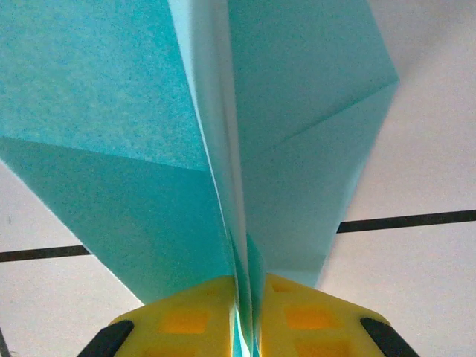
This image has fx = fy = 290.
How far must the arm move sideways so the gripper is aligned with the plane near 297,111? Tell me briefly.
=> Should be 1.6 centimetres right.
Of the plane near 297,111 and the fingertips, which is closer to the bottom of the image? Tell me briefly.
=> The fingertips are nearer the bottom of the image than the plane near 297,111.
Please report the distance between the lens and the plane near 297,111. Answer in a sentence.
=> The plane near 297,111 sits about 8.8 centimetres away.
